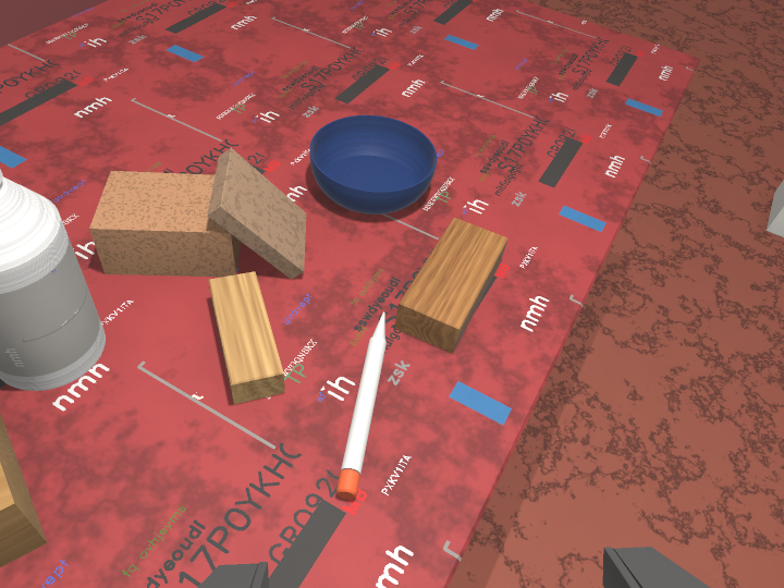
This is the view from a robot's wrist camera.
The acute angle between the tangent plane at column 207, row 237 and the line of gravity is 2 degrees.
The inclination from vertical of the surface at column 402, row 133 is 6 degrees.
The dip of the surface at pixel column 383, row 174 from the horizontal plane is 0 degrees.
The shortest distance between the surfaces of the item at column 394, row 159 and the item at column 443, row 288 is 3.7 cm.
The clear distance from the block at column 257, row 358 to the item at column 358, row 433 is 4.4 cm.
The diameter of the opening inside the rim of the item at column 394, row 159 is 9.9 cm.
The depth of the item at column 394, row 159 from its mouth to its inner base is 3.2 cm.
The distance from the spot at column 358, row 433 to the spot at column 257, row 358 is 7.5 cm.
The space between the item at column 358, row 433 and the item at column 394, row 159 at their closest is 9.4 cm.
